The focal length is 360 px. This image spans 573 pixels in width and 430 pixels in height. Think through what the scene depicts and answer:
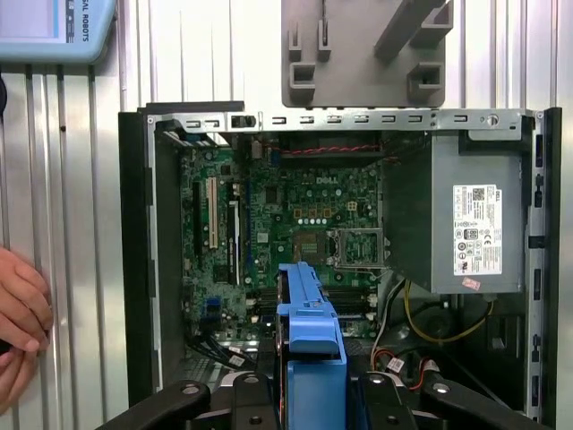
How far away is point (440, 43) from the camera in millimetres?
448

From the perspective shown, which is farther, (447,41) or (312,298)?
(447,41)

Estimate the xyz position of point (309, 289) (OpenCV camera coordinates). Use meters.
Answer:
(0.014, 0.038, 0.193)

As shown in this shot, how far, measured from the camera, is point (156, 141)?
0.29 metres

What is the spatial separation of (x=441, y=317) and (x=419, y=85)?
0.955 feet

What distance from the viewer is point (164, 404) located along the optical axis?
0.325ft

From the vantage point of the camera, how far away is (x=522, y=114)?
0.29m

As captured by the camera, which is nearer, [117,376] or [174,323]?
[174,323]

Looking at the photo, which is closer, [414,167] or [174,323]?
[414,167]

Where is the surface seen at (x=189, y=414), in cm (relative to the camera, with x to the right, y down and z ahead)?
(-2.7, 5.6, 10.1)

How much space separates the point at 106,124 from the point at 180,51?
13.3 cm

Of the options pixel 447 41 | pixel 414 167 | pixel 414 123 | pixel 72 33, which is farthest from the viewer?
pixel 447 41

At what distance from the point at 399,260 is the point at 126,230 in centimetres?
27.5

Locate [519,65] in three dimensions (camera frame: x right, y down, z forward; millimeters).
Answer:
(306, -199, 457)

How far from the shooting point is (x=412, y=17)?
34.8 centimetres

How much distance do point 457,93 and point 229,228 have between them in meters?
0.34

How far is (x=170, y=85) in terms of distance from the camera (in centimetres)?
45.5

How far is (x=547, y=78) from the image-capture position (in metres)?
0.46

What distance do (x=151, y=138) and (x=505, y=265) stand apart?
31.8 cm

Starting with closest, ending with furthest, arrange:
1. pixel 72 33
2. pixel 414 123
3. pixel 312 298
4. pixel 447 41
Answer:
pixel 312 298, pixel 414 123, pixel 72 33, pixel 447 41

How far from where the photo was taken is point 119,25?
45.1 cm

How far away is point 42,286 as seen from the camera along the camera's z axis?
0.45 metres

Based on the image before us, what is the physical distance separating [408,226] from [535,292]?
120mm
